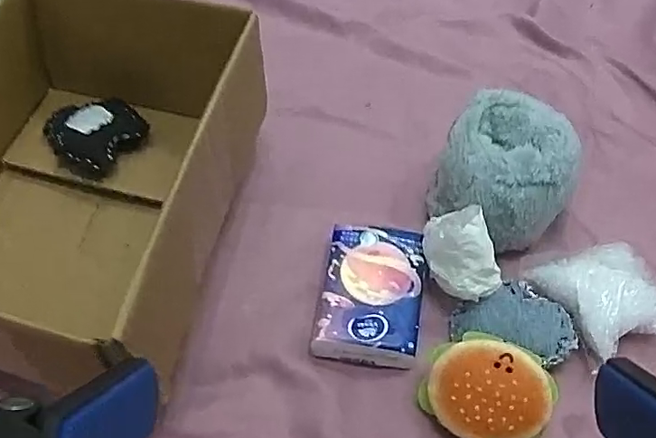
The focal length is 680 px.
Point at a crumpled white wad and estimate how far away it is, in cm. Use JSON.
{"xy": [463, 253], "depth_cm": 32.1}
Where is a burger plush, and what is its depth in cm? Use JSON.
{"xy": [488, 394], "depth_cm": 28.2}
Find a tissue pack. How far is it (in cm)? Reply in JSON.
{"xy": [370, 294], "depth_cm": 32.8}
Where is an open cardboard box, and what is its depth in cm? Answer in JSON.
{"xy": [170, 224], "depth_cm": 25.6}
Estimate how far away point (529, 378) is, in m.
0.28
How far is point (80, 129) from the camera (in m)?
0.35
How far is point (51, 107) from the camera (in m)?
0.38
